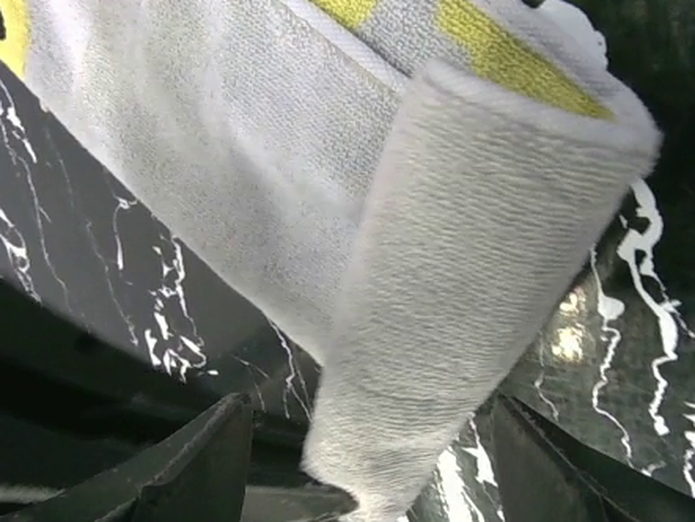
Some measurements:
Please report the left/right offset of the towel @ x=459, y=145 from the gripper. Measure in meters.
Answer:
right 0.019 meters
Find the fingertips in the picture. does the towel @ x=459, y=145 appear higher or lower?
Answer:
higher
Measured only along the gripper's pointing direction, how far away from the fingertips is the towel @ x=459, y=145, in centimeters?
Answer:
2.8 centimeters
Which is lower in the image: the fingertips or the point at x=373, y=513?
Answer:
the point at x=373, y=513
